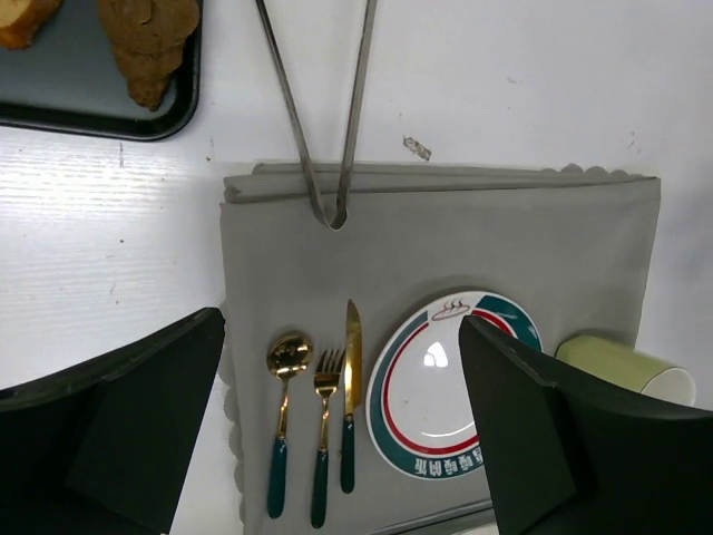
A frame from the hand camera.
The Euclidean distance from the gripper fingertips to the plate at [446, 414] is 343 mm.
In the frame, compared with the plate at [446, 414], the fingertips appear higher.
